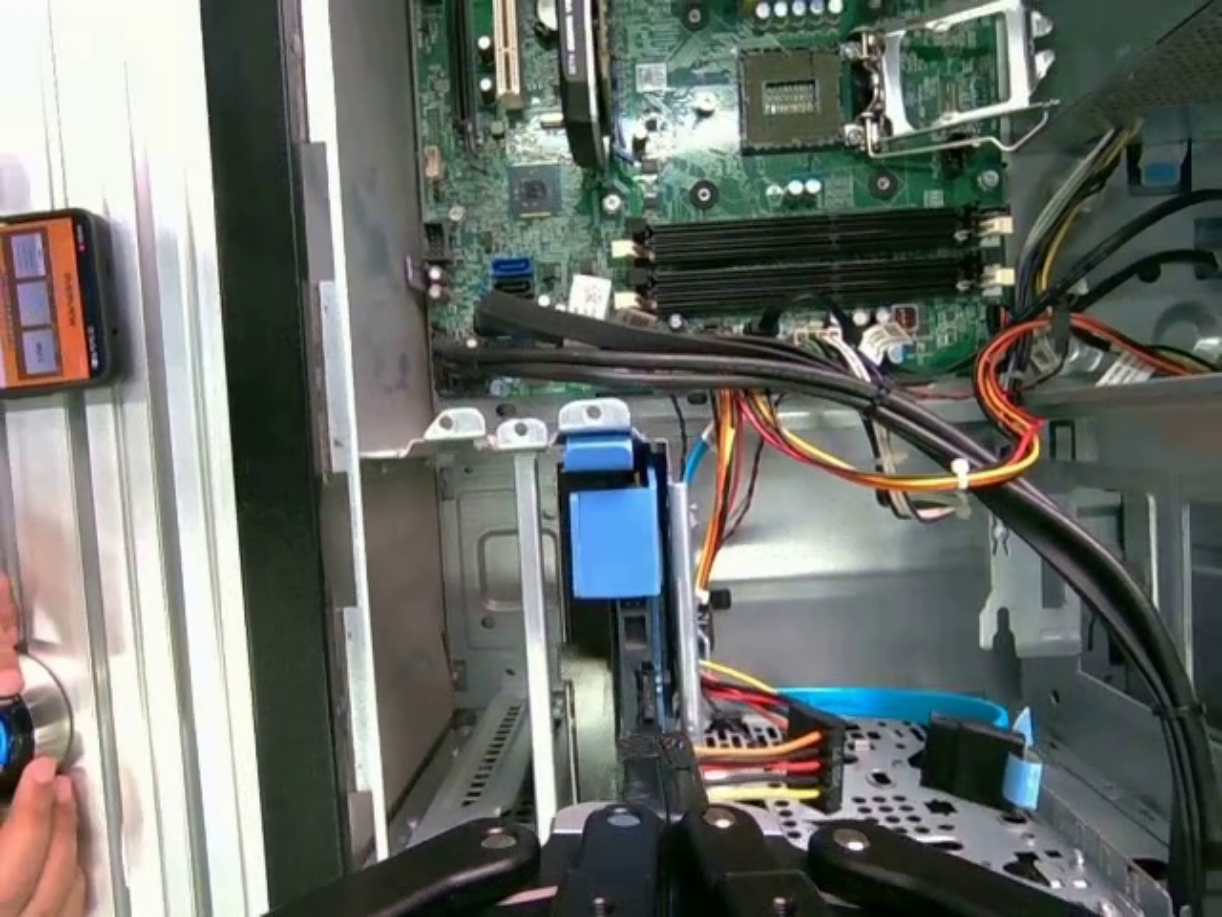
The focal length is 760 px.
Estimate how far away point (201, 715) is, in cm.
35.4
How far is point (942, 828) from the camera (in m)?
0.24
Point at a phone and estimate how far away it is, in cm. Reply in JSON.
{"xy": [58, 272], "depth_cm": 33.4}
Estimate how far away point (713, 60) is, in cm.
31.7
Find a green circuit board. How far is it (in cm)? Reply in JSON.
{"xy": [676, 75], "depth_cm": 31.7}
